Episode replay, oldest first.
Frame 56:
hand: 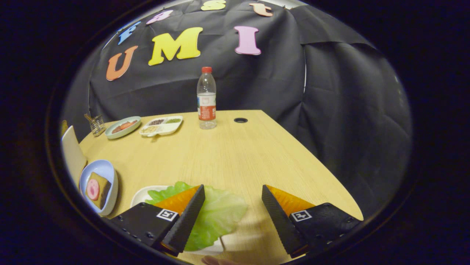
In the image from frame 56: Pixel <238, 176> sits 215 millimeters from the camera.
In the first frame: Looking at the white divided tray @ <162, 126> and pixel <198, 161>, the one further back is the white divided tray @ <162, 126>.
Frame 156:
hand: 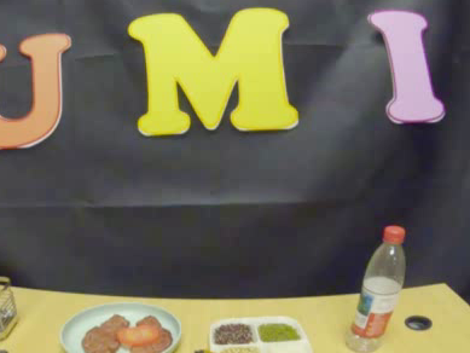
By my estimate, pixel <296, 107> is 864 millimeters from the camera.
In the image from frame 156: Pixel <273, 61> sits 848 millimeters from the camera.
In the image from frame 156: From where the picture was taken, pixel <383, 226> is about 911 millimeters away.
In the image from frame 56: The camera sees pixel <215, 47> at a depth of 518 millimeters.
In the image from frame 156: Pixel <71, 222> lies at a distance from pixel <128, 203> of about 146 millimeters.
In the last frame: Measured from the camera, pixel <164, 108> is 839 millimeters away.
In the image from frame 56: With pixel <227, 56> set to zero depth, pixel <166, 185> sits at -393 millimeters.
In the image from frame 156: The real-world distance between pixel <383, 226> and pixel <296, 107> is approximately 391 millimeters.
